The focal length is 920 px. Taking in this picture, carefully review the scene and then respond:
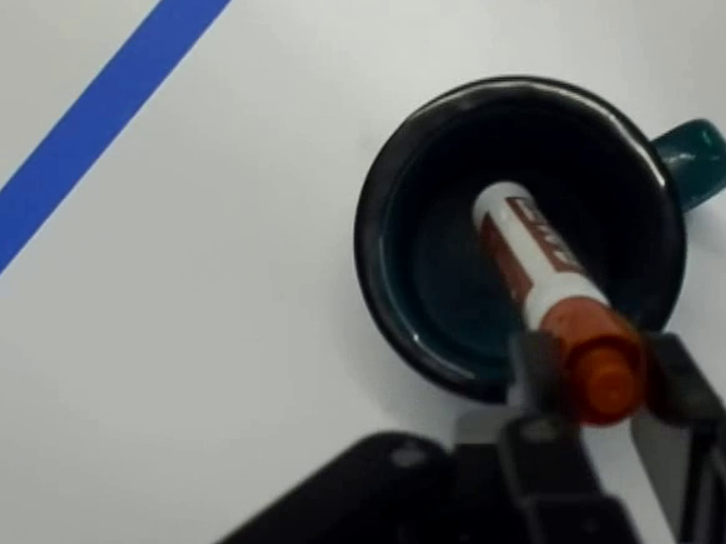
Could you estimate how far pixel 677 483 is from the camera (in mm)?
135

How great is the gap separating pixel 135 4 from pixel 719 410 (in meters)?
0.331

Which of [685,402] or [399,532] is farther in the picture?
[685,402]

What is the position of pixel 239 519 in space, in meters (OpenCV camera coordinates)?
(-0.050, 0.101, 0.375)

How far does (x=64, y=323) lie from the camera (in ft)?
1.283

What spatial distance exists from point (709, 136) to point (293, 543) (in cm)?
23.8

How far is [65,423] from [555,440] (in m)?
0.306

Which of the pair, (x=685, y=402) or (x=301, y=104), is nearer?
(x=685, y=402)

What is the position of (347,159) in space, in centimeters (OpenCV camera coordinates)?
(-0.6, -4.6, 38.1)

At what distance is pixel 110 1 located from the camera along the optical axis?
399 millimetres

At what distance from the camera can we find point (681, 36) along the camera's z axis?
0.367 metres

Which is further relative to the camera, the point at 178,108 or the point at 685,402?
the point at 178,108

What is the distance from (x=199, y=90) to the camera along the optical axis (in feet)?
1.282

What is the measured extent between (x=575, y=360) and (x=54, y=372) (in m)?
0.284

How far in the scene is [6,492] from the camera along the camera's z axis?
1.277ft

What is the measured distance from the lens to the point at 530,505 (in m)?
0.104

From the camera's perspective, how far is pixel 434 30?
1.247 feet

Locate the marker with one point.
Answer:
(537, 258)
